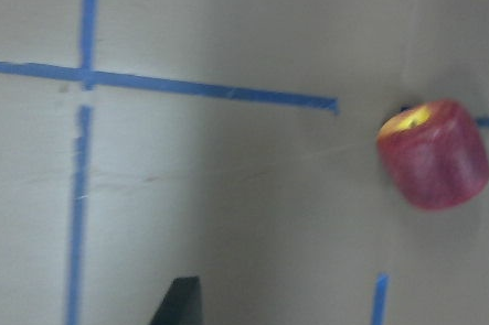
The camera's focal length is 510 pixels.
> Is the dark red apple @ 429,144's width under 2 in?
No
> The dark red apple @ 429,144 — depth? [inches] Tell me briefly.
Its depth is about 13.5 in.
